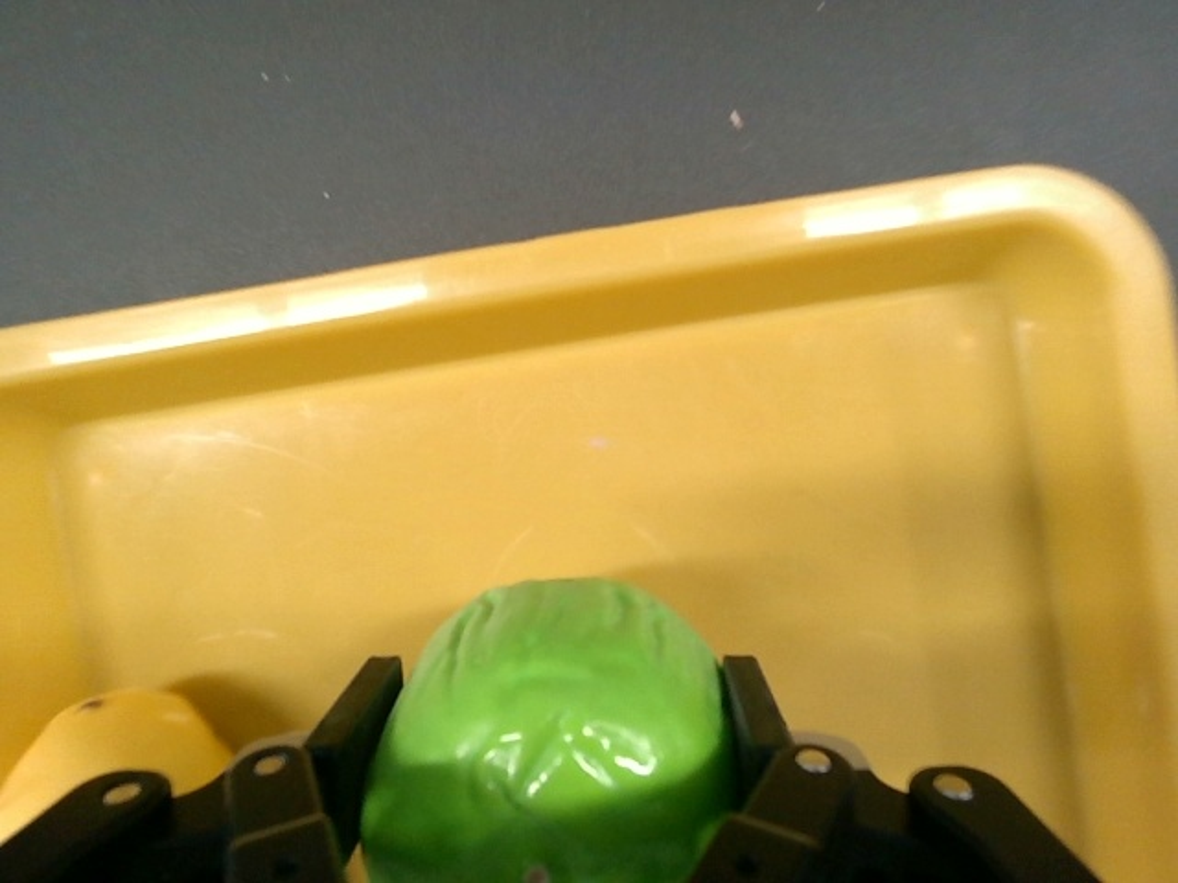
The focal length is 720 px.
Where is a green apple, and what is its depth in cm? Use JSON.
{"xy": [545, 729], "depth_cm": 11.7}
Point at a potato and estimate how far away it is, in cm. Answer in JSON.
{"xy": [103, 736], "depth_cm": 17.5}
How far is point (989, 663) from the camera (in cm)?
21.0
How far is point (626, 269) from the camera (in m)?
0.188
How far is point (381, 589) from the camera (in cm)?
21.1
